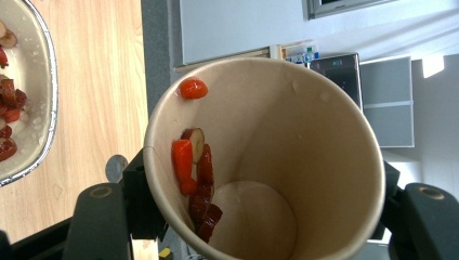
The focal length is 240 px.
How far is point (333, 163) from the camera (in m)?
0.092
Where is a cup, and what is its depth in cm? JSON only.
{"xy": [290, 139], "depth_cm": 12.0}
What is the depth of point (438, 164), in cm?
217.1
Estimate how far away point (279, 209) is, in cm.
13.9
